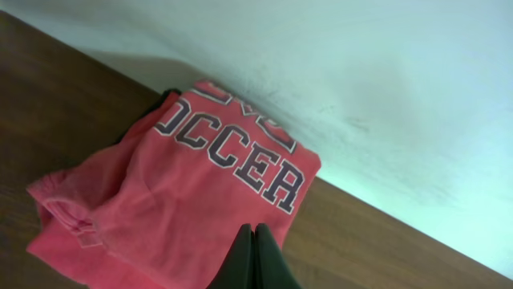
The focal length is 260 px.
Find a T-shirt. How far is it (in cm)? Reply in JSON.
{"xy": [184, 209], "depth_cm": 24.5}
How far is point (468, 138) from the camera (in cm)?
30.3
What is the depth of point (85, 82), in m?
0.389
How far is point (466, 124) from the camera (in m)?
0.288
